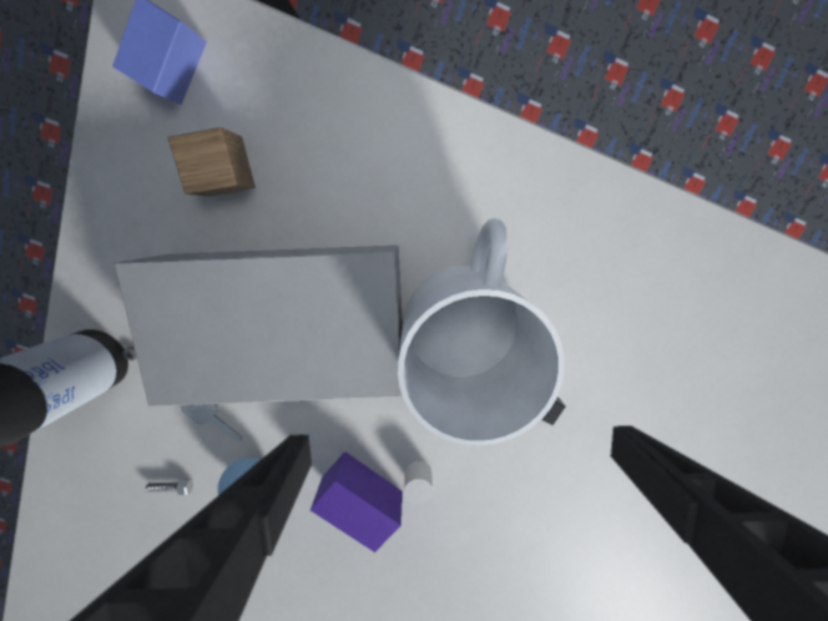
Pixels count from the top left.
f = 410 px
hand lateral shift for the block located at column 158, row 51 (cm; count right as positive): -17
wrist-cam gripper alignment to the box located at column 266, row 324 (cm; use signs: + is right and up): -11, +1
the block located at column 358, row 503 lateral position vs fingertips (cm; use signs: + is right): -6
